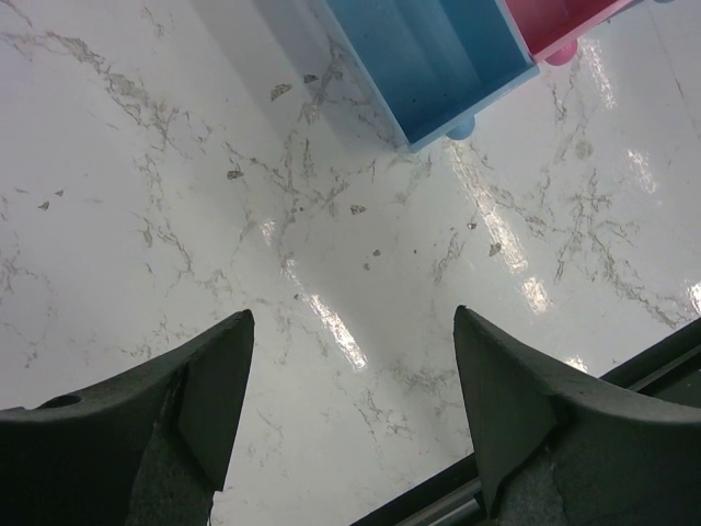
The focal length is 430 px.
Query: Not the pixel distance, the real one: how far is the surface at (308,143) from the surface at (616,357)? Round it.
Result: approx. 29cm
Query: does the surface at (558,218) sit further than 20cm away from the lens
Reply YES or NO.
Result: YES
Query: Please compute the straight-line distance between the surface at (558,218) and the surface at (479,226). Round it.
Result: approx. 6cm
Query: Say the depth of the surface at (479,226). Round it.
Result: approx. 31cm
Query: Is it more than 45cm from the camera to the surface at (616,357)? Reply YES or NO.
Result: NO
